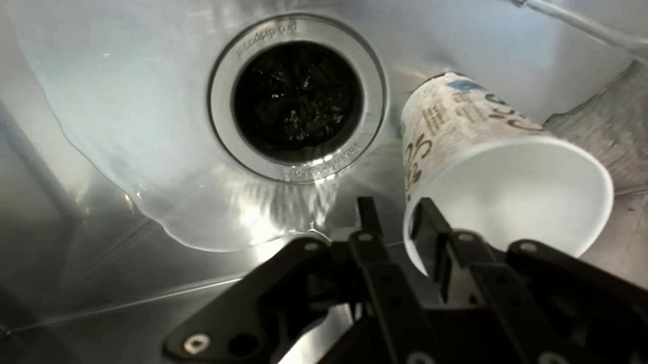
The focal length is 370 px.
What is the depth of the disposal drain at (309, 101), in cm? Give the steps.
True size ≈ 11.6 cm
Opposite edges: (214, 74), (380, 122)
Size in the image = √((380 − 214)² + (122 − 74)²) = 173 px
Depth = focal length × true size ÷ size in the image = 370 × 11.6 ÷ 173 = 24.8 cm
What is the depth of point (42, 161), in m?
0.24
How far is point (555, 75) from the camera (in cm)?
26.1
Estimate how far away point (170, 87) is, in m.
0.23
